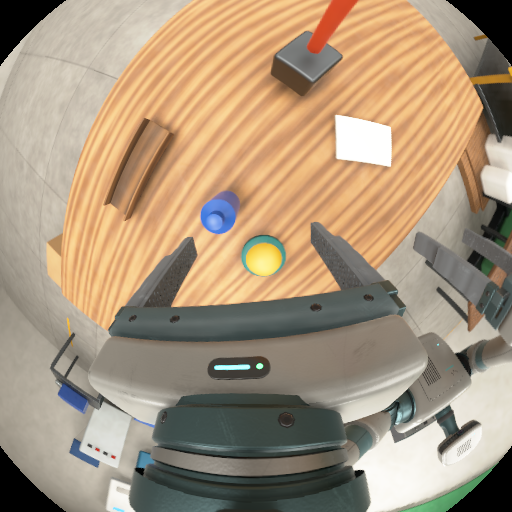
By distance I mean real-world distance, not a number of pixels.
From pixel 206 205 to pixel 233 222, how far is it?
0.062m

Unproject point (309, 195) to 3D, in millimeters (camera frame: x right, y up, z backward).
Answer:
(137, 155, -462)

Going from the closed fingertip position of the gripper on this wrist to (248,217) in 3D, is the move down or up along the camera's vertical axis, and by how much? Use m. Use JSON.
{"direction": "up", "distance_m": 0.081}

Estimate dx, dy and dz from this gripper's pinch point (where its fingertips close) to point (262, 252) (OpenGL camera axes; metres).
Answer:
(0.020, -0.010, -0.271)

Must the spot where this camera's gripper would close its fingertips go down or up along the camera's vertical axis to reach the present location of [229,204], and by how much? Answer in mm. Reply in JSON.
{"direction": "up", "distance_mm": 78}

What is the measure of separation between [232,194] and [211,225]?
141 millimetres

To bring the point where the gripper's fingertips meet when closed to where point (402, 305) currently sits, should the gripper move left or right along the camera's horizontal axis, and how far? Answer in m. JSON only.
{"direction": "right", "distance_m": 0.077}

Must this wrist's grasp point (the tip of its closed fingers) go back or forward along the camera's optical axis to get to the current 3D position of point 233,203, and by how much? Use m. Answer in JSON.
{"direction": "forward", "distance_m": 0.169}

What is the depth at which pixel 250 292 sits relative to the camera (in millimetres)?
595

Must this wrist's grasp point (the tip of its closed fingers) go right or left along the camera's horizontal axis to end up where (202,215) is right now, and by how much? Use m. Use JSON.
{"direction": "left", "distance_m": 0.098}

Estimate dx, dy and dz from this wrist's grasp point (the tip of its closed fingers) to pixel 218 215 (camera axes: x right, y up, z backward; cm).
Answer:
(-6.0, 5.1, -11.5)

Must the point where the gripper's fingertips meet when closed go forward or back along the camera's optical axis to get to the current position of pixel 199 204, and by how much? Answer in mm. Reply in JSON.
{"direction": "forward", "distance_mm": 262}

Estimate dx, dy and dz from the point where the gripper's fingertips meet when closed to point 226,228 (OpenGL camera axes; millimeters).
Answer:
(-53, 35, -158)

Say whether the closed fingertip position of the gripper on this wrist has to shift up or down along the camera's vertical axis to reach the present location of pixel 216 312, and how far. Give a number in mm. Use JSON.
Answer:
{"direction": "down", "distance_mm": 42}

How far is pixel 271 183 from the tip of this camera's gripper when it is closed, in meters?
0.292

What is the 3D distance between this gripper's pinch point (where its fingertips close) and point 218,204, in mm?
169

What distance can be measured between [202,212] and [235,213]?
0.064m

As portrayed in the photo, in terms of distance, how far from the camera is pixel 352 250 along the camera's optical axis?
0.131m

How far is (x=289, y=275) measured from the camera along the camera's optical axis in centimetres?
56.9

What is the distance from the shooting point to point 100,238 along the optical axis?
1.643ft
